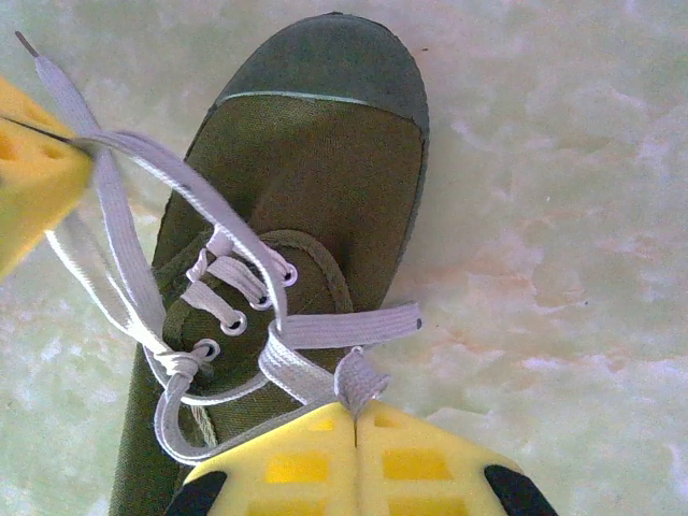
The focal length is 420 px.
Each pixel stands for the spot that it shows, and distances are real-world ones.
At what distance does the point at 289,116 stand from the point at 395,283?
85mm

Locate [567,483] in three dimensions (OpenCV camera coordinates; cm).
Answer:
(9.4, 9.6, 17.7)

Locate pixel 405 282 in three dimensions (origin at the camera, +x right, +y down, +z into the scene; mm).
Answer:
(27, 11, 191)

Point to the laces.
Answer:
[323,323]

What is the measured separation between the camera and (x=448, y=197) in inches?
7.46

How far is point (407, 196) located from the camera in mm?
157

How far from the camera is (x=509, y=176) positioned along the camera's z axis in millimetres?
186

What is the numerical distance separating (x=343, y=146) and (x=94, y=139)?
0.266 ft

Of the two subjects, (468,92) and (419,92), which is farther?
(468,92)

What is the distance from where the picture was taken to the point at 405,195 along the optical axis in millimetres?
156

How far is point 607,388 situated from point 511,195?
0.092m

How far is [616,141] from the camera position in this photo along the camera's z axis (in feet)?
0.589

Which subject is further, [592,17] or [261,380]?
[592,17]

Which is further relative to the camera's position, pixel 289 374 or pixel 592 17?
pixel 592 17

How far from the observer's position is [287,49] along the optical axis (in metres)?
0.164

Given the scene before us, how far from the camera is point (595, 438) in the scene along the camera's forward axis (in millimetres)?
176

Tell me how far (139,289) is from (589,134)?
0.621 feet

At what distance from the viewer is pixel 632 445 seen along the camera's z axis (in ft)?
0.570
